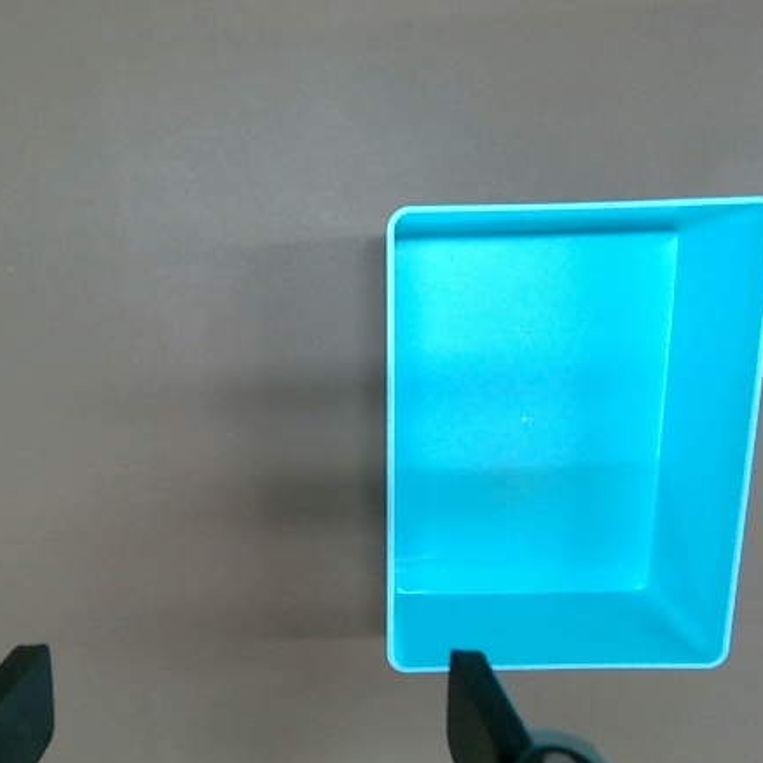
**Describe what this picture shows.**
An empty bright blue rectangular bin sits on a plain grey-brown surface, with the dark tips of a gripper showing along the bottom edge.

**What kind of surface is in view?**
It is a plain, smooth grey-brown surface, perhaps a tabletop.

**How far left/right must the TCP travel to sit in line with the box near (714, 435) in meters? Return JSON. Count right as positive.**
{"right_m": 0.302}

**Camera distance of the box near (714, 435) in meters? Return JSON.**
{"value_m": 0.468}

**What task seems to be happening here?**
The gripper is positioned by an empty container, perhaps to pick it up or put something in it, but the exact task isn't clear.

